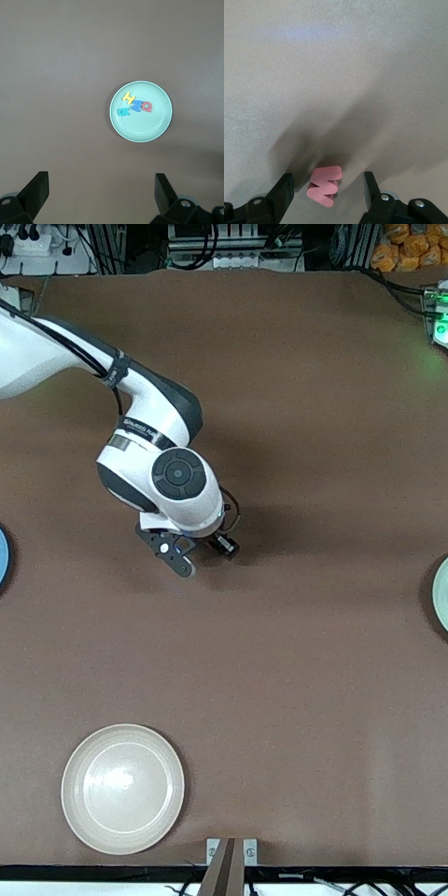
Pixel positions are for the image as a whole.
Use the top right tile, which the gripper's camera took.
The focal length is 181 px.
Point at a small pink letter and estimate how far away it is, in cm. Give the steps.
Pixel: (325, 186)
Endpoints: (318, 202), (329, 166)
Span in the image = √((329 - 318)² + (202 - 166)²) = 38 px
Physical span ≈ 3.2 cm
Depth = focal length × physical span / span in the image = 181 × 3.2 / 38 = 15.2 cm
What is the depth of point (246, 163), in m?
0.15
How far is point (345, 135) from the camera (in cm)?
14.4
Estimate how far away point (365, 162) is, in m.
0.15
